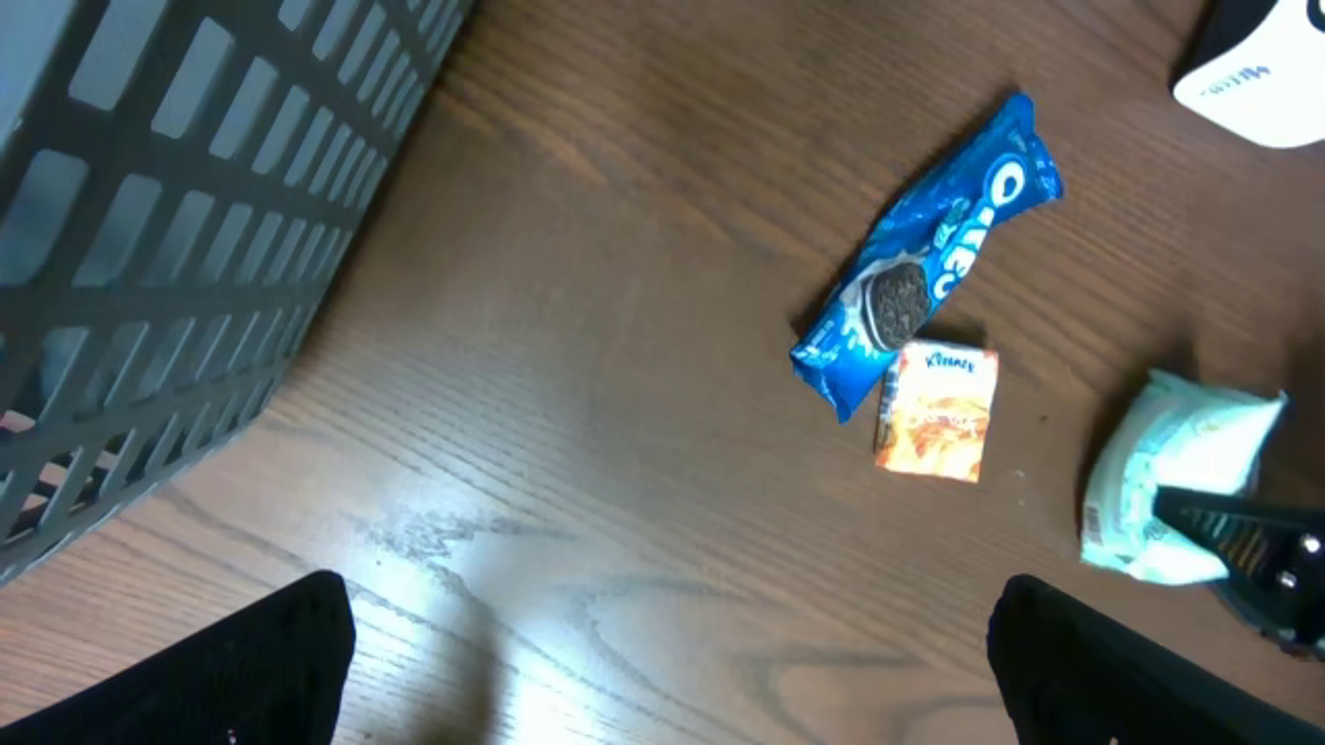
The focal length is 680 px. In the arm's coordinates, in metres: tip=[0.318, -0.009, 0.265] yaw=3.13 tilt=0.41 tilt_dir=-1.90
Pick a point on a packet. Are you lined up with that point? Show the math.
Packet: at (996, 179)
Spot straight below the gripper: (596, 403)
Gap right in the image ≈ 0.199 m
Gap up in the image ≈ 0.119 m
Image right, in the arm's axes = (cos(yaw), sin(yaw)) = (cos(3.13), sin(3.13)) = (-1.000, 0.012)
Image up, in the arm's axes = (-sin(yaw), cos(yaw)) = (-0.012, -1.000)
Move = gap right · image right + gap up · image up = 0.199 · (-1.000, 0.012) + 0.119 · (-0.012, -1.000) = (-0.200, -0.117) m
Target = tip + move = (0.318, -0.009) + (-0.200, -0.117) = (0.118, -0.126) m
Length of the move = √((-0.200)² + (-0.117)²) = 0.232 m
Lined up (within 0.02 m)? 0.232 ≥ 0.02, so no
